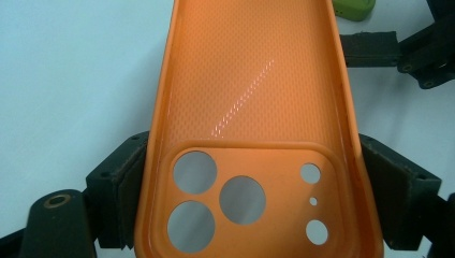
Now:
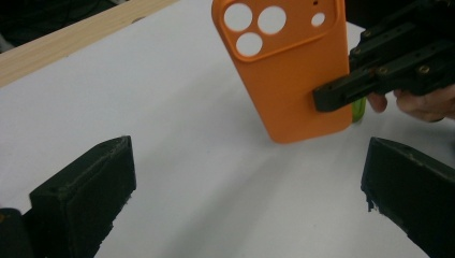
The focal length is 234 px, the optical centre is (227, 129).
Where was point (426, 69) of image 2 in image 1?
moved
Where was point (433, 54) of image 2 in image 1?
moved
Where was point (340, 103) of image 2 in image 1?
moved
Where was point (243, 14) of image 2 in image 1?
out of view
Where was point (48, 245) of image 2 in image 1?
on the gripper
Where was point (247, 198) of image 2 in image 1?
hidden
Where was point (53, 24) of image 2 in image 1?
out of view
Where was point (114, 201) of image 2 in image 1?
on the gripper
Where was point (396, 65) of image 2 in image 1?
moved
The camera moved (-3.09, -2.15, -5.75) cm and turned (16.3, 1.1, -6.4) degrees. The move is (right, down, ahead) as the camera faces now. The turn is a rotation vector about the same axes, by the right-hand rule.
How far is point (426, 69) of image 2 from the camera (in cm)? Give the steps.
In image 1: it moved, so can't triangulate
Depth ≈ 15.2 cm
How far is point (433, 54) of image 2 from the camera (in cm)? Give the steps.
In image 1: it moved, so can't triangulate
Depth ≈ 15.4 cm
